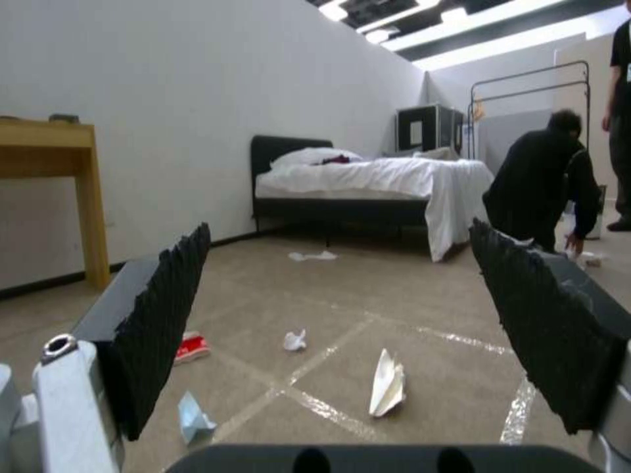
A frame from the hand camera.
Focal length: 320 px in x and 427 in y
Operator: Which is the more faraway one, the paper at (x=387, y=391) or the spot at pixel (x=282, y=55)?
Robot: spot at pixel (x=282, y=55)
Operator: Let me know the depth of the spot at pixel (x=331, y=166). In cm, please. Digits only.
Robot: 285.1
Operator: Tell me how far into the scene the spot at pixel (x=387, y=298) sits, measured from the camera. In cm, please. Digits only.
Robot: 165.9
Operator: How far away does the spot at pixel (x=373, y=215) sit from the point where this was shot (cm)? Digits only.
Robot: 259.6
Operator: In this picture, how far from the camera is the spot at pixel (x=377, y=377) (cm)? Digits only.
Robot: 97.0
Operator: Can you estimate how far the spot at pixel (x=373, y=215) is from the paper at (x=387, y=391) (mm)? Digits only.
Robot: 1763
